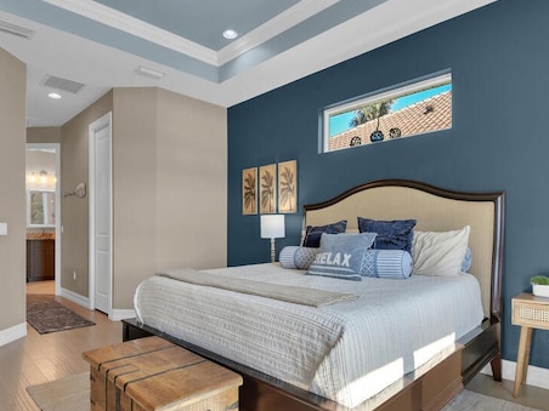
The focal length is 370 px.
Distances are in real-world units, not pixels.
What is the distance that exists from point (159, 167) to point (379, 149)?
8.41 feet

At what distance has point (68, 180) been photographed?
18.2 ft

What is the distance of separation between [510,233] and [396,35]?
6.31 feet

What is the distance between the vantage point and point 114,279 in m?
4.24

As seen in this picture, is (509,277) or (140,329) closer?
(140,329)

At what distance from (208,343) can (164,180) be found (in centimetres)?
301

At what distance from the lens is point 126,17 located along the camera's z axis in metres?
3.54

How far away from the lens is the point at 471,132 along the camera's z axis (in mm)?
3027

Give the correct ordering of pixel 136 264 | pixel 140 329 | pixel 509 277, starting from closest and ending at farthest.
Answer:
pixel 140 329 < pixel 509 277 < pixel 136 264

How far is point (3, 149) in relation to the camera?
344 cm

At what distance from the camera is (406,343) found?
1.64m

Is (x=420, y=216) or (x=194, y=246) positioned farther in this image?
(x=194, y=246)

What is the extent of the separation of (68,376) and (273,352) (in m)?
1.89

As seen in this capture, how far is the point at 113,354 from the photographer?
1.71 meters

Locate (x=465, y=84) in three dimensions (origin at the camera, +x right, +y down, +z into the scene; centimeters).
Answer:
(151, -95, 309)

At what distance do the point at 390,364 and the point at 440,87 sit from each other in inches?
104

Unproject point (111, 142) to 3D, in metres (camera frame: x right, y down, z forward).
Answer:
(-1.99, -0.75, 4.48)

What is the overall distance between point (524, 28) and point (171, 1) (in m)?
2.78

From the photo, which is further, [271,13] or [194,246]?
[194,246]

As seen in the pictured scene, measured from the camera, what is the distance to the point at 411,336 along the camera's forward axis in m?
1.69

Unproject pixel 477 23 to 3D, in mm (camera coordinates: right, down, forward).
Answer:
(1561, -1389, 3043)

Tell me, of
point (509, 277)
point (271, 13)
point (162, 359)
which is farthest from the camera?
point (271, 13)

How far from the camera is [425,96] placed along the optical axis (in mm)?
3414
